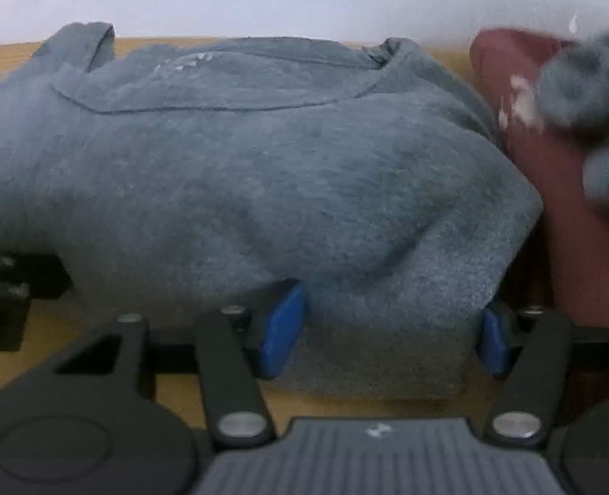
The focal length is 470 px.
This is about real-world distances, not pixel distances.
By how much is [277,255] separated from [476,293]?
5.6 centimetres

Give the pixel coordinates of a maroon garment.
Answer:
(594, 229)

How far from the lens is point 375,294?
0.129 metres

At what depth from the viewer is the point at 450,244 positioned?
0.126 meters

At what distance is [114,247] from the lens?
0.146m

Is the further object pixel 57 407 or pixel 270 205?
pixel 270 205

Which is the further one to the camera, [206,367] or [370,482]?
[206,367]

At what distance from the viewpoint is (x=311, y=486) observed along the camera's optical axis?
2.05 inches

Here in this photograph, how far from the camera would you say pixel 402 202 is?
125 millimetres

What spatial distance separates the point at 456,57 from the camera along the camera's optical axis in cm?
26.6

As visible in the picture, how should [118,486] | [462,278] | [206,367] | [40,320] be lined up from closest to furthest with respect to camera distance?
1. [118,486]
2. [206,367]
3. [462,278]
4. [40,320]

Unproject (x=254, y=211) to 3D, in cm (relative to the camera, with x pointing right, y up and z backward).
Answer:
(-1.4, 1.0, -12.9)

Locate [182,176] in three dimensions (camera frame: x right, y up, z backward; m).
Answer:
(-0.038, 0.021, -0.139)

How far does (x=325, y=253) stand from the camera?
0.420ft

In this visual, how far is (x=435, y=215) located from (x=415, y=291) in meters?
0.022

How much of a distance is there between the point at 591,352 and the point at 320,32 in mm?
248

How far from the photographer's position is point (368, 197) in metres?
0.125

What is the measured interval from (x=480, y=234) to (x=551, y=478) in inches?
3.52
